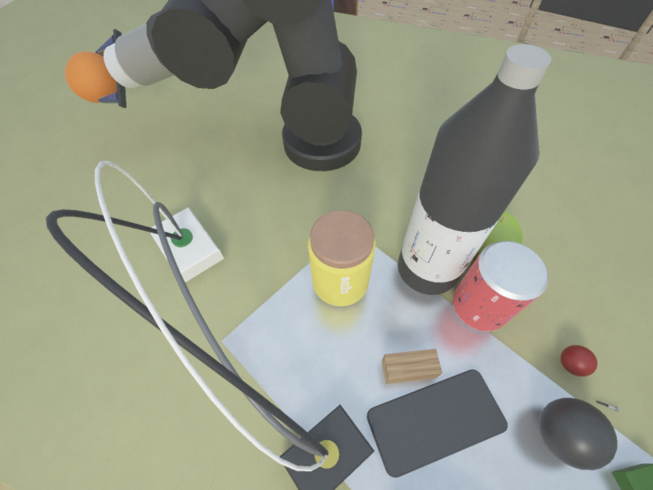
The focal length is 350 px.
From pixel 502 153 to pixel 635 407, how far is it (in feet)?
1.206

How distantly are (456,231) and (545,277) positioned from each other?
11.5 cm

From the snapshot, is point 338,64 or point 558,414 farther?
point 338,64

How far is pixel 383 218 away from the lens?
22.13 inches

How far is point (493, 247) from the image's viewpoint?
1.310 ft

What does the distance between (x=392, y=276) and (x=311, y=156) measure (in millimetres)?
243

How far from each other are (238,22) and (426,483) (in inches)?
22.99

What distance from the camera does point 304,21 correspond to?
437 millimetres

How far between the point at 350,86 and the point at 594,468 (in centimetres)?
53.8

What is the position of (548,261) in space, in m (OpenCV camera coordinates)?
(0.325, 0.024, 0.516)

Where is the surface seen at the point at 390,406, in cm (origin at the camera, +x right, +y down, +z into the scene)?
(7.4, 18.6, 40.7)

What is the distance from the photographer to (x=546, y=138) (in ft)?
2.141

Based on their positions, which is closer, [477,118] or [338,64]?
[477,118]

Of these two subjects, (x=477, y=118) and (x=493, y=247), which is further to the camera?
(x=493, y=247)

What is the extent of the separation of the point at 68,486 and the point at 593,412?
1.814 feet

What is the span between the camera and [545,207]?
56.9 centimetres

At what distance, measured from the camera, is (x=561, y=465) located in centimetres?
38.1

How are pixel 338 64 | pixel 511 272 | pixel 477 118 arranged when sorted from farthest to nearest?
pixel 338 64, pixel 511 272, pixel 477 118

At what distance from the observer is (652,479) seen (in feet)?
1.165

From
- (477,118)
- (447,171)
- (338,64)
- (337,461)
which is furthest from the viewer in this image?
(338,64)

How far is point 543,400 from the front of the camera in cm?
41.5

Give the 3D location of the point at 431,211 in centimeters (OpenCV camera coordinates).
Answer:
(10.8, -3.4, 36.2)

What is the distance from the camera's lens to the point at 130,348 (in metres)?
0.459
